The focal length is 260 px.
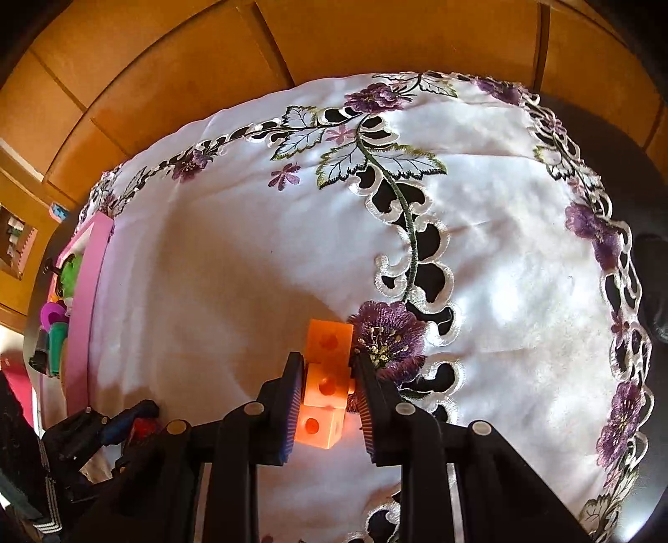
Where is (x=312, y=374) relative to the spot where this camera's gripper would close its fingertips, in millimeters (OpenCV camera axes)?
(-8, -1, -23)

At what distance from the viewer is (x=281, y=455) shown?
0.211 feet

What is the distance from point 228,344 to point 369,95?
256 millimetres

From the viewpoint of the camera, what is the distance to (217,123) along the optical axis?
0.256m

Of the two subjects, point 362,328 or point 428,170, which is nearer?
point 362,328

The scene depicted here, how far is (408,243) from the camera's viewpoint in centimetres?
14.2

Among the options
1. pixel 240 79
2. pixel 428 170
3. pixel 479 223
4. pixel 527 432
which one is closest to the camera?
pixel 527 432

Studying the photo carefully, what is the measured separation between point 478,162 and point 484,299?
0.346 ft

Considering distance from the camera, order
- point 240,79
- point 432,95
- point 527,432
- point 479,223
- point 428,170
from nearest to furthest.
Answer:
point 527,432
point 479,223
point 428,170
point 432,95
point 240,79

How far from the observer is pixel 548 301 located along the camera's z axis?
0.108 m

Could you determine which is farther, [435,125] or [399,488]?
[435,125]

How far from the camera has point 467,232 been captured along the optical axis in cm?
13.5

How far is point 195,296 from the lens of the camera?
16.9cm

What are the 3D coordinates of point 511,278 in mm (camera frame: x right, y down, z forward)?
(104, -7, 119)

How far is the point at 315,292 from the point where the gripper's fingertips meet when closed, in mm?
41

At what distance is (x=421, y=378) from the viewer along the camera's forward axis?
116 millimetres

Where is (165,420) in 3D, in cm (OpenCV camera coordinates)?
(-11.8, 9.3, 14.1)

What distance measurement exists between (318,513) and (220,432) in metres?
0.089

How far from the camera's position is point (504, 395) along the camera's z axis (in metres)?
0.100

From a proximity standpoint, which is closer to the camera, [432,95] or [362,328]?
[362,328]

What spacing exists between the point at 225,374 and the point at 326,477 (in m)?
0.085

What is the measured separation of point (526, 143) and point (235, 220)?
25.4cm

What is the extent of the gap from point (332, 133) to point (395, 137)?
5.5cm

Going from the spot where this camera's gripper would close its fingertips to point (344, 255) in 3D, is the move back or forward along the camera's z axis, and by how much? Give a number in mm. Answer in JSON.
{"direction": "forward", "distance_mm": 21}

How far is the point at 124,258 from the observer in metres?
0.212

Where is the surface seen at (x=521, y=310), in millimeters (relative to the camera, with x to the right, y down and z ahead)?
(106, 10, 112)

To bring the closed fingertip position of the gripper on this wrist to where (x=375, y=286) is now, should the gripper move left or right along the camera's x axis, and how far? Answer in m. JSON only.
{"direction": "right", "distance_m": 0.025}
